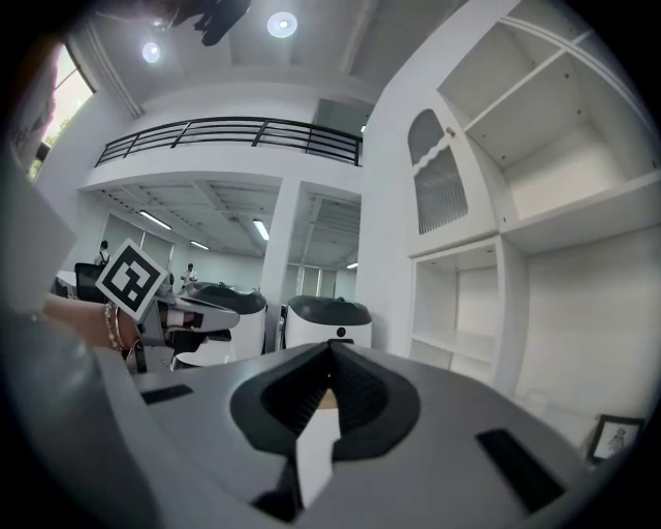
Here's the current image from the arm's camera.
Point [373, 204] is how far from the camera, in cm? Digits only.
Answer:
149.0
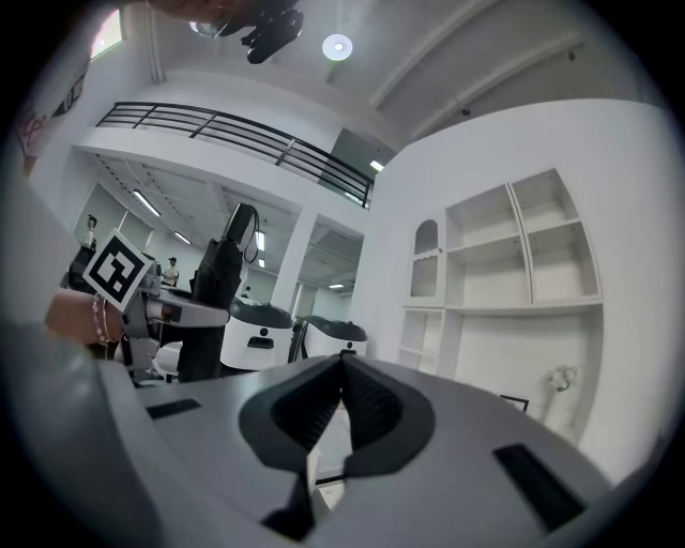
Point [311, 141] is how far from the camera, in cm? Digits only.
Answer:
254.3
